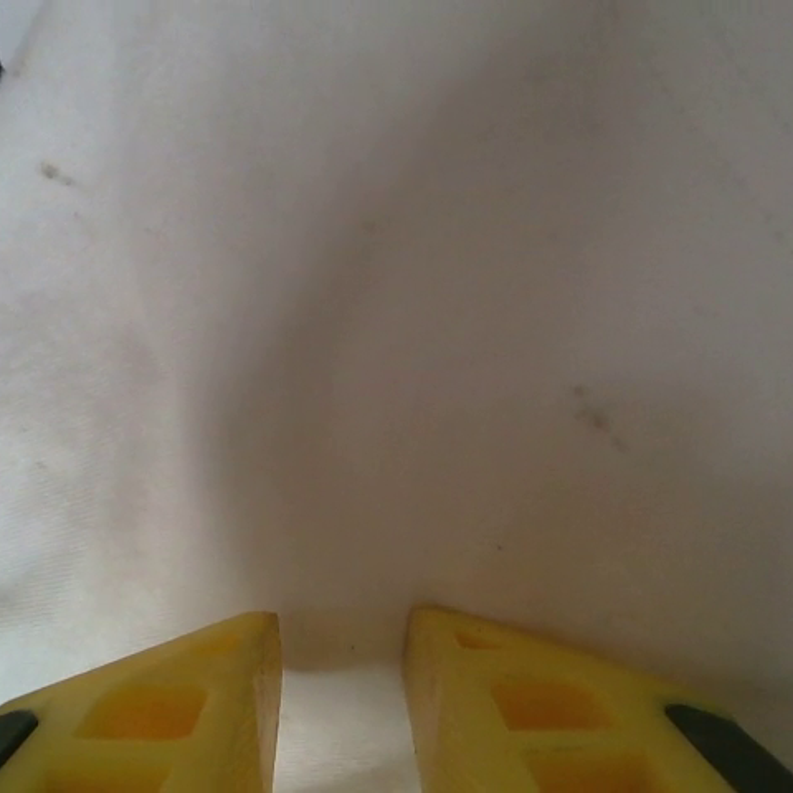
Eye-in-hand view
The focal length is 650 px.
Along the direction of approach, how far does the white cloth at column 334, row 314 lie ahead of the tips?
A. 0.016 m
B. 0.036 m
A.
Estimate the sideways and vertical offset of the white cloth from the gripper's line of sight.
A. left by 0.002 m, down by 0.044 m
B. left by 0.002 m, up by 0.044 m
B.
